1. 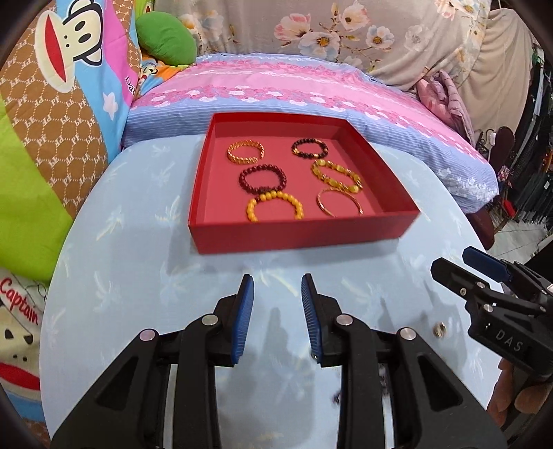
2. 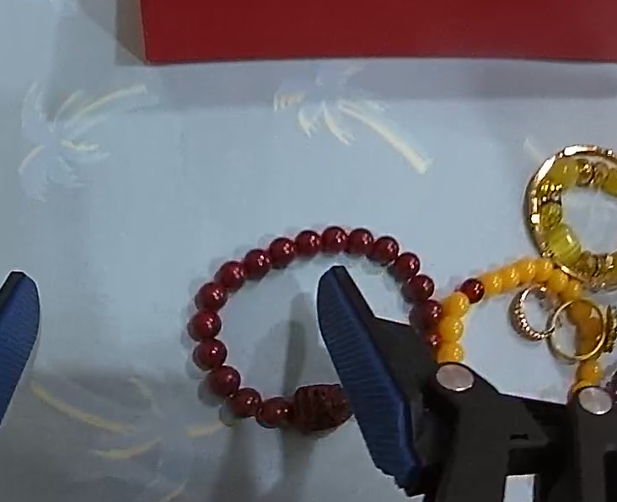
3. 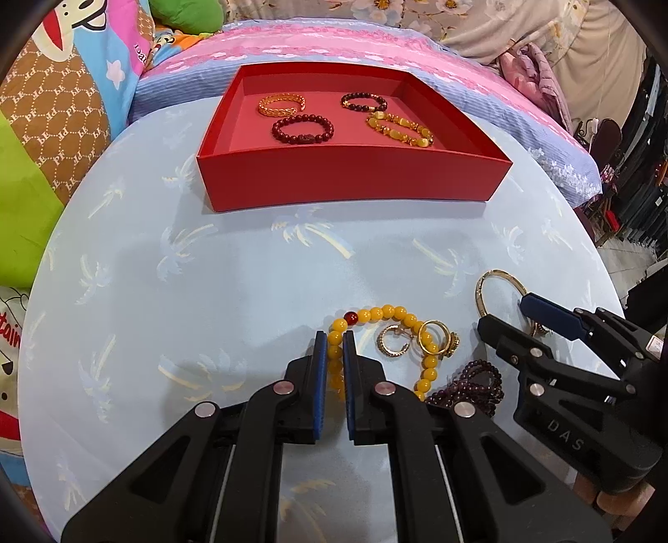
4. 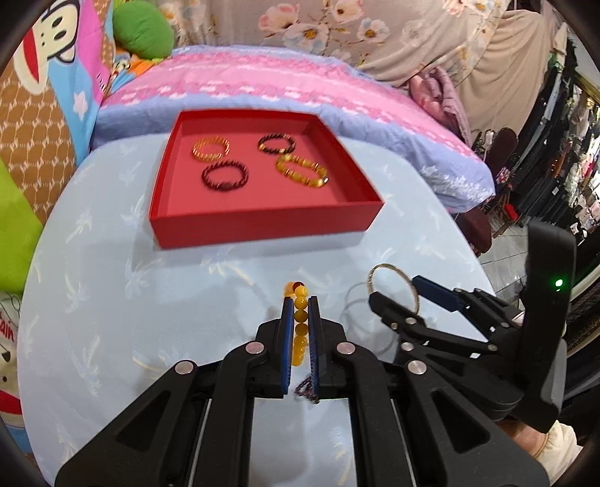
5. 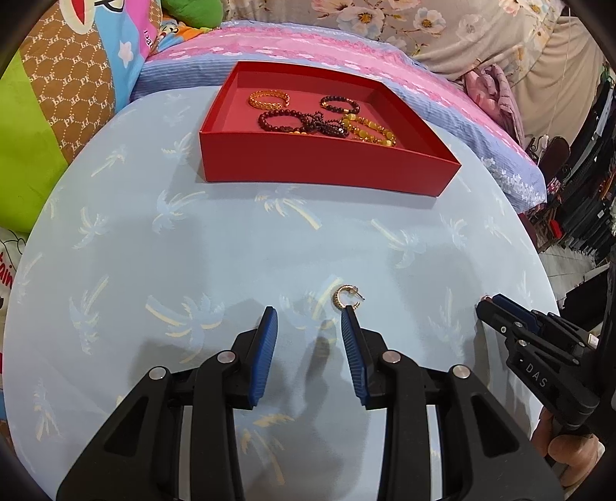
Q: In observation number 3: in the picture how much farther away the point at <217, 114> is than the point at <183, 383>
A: Around 4.9 cm
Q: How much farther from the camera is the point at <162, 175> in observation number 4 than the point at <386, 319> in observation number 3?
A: 6.9 cm
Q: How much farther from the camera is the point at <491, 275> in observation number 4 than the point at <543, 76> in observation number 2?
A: 132.0 cm
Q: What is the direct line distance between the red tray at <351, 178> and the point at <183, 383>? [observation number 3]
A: Around 16.0 cm
